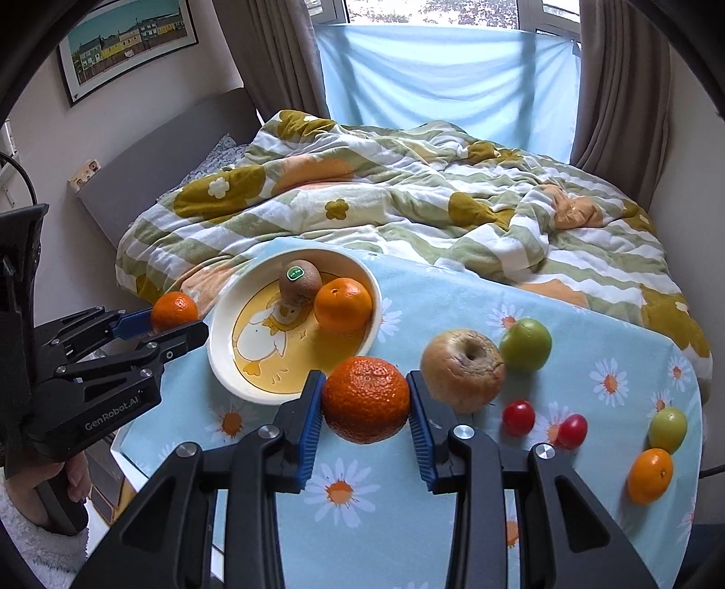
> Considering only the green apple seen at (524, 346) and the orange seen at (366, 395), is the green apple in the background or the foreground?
the background
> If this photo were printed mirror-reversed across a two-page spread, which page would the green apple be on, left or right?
left
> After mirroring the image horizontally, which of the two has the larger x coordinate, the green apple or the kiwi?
the kiwi
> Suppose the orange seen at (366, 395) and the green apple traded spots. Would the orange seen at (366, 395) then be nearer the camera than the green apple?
no
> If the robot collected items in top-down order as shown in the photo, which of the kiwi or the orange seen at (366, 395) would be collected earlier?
the kiwi
